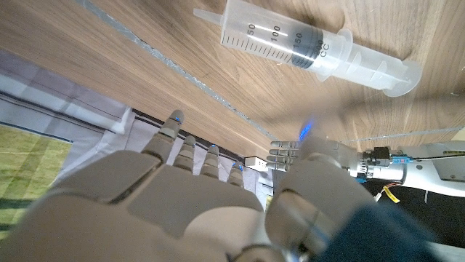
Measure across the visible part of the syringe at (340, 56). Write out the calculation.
True size ≈ 32.3 cm
Endpoints: (207, 21), (420, 78)
Size in the image = √((420 − 207)² + (78 − 21)²) = 220 px
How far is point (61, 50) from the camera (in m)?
0.30
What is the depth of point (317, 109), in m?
0.40
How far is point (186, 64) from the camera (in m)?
0.30
